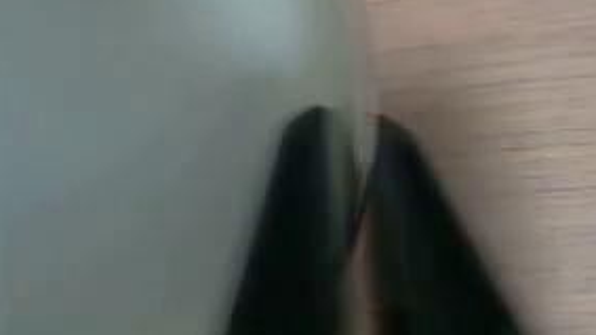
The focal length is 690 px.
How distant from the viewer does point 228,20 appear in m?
0.15

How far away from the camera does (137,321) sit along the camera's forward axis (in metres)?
0.15

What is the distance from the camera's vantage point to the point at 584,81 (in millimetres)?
148

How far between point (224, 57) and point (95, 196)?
0.04 metres

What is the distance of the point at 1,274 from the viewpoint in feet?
0.51

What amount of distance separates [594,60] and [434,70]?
0.113 feet

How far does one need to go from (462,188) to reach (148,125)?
0.232 ft

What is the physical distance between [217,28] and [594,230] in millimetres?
91

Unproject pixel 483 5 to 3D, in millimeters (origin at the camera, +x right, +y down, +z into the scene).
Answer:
(42, -37, 155)

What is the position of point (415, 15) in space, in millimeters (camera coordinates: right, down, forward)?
(27, -35, 156)

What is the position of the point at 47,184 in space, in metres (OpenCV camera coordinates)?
(-0.058, 0.004, 0.159)

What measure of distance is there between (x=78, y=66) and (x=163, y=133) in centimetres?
2.7

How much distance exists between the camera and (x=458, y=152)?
149mm

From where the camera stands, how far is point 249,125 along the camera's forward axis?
0.15 m

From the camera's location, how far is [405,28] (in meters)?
0.16

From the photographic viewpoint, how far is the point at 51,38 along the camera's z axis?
16.1 cm

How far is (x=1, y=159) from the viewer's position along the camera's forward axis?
0.523 ft
